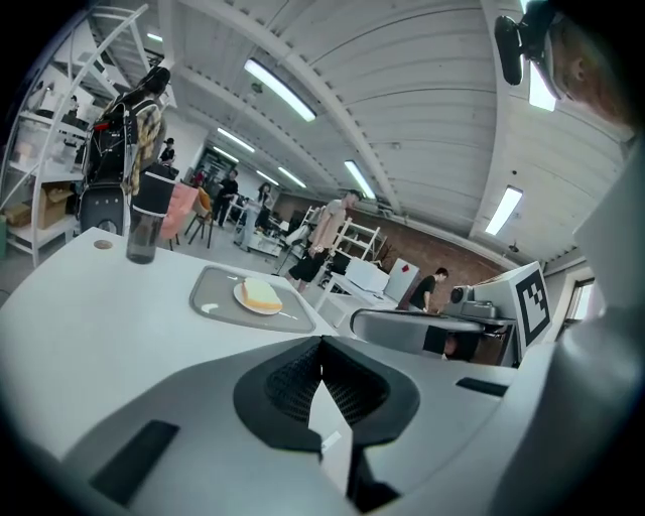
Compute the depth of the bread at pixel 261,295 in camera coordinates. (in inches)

Looks like 16.6 inches.

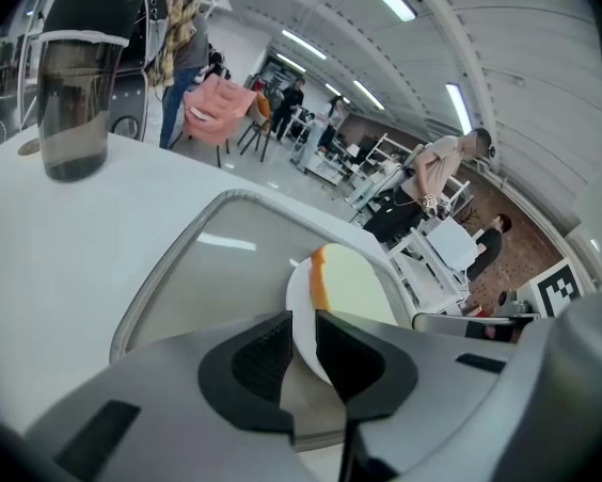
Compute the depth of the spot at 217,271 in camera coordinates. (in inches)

Looks like 5.2 inches.

